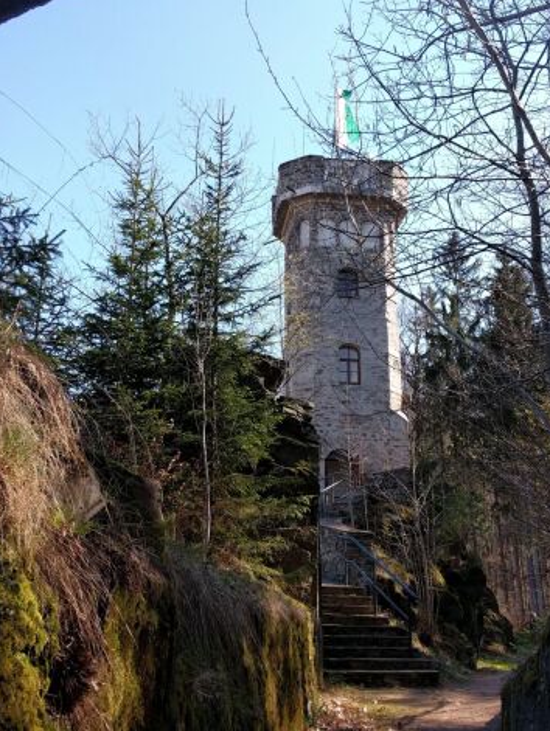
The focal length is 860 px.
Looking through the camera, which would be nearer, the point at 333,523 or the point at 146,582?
the point at 146,582

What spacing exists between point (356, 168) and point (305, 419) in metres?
6.21

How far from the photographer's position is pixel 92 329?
333 inches

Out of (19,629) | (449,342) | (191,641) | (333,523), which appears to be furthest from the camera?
(333,523)

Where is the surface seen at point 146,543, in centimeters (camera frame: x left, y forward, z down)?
(67, 447, 93)

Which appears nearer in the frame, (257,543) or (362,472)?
(257,543)

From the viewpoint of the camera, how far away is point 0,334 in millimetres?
3007

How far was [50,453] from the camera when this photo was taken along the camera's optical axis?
10.8ft

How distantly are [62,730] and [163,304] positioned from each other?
619 cm

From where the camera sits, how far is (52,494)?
10.7 ft

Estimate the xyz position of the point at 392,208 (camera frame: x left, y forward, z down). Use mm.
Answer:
(-876, 6460, -1168)

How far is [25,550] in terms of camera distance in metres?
2.91

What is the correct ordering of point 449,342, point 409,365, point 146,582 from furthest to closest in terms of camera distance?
1. point 409,365
2. point 449,342
3. point 146,582

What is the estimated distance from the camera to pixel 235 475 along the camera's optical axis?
8468 mm

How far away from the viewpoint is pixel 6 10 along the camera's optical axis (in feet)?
7.63

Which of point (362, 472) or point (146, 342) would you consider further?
point (362, 472)

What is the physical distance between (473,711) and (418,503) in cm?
656

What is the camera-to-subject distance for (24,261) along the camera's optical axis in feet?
12.7

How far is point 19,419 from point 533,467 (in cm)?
636

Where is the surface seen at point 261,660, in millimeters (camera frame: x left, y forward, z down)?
(112, 7225, 2512)

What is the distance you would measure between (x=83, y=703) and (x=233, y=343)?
598cm

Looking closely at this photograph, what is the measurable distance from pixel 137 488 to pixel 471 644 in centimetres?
1531

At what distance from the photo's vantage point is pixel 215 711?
5.51 metres
